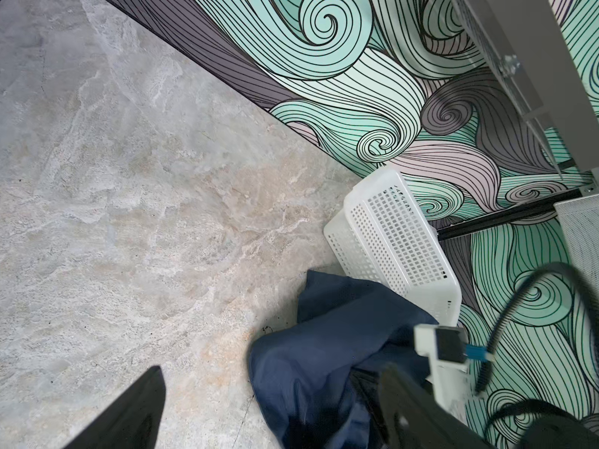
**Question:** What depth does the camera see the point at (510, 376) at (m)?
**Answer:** around 0.742 m

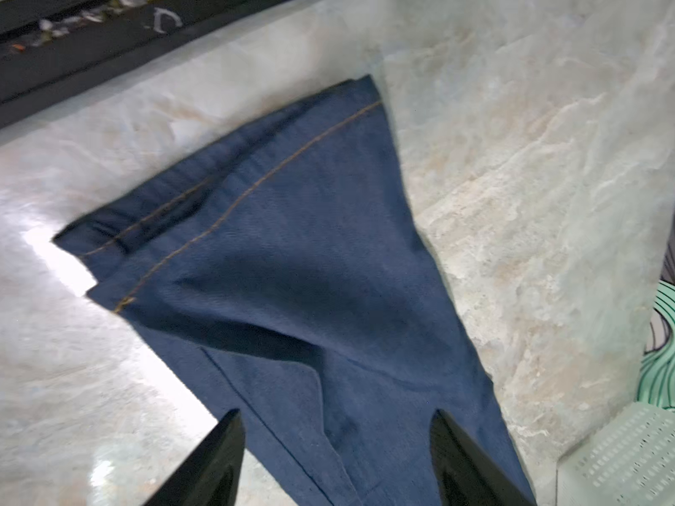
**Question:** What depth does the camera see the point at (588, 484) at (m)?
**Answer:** around 0.407 m

